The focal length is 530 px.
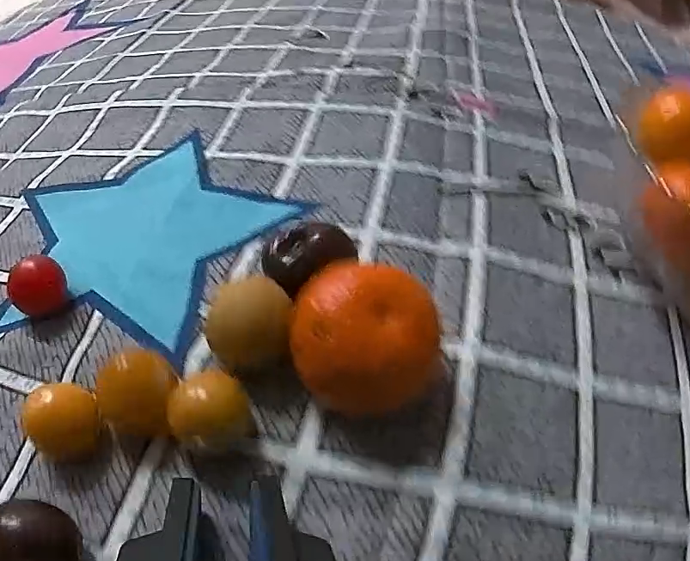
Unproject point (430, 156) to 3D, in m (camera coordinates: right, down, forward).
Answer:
(0.038, -0.053, 0.221)

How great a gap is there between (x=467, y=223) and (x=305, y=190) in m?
0.063

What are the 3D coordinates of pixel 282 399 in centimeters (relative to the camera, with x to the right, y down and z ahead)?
(-1.7, 3.2, 14.2)

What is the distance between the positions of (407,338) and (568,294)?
0.261 feet

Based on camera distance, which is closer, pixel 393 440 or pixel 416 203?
pixel 393 440

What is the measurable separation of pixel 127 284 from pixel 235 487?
0.085 meters

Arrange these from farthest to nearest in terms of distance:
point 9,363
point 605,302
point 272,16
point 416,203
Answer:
point 272,16
point 416,203
point 605,302
point 9,363

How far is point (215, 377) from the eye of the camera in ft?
0.416

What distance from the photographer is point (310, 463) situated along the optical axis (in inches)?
5.07

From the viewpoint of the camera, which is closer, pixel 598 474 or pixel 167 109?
pixel 598 474

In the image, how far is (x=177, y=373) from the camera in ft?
0.481

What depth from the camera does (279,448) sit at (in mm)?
131

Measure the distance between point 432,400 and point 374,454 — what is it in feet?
0.075

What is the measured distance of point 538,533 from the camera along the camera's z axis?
0.116 metres

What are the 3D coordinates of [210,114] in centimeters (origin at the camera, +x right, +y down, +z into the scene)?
(-6.3, -8.4, 25.1)

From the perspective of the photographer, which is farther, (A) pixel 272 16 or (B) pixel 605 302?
(A) pixel 272 16

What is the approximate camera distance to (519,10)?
0.372 m

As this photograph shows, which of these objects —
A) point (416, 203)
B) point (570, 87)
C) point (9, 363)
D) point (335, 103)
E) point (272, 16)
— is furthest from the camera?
point (272, 16)

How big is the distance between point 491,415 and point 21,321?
158 millimetres

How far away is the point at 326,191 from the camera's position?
0.205 m

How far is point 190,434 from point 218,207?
10.3 cm

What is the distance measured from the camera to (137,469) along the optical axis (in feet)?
0.412

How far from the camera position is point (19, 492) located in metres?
0.118
